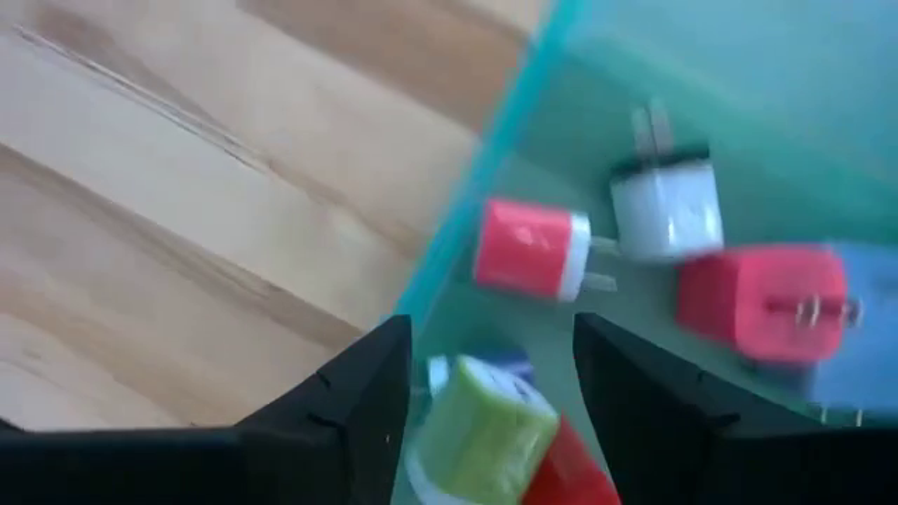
If you read the photo like a line of English text, does the red adapter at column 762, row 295 come before or after the middle?
after
On which side of the red adapter, right or left as the camera sees it, should a brace go so it doesn't tip when the gripper pulls it sideways?
left
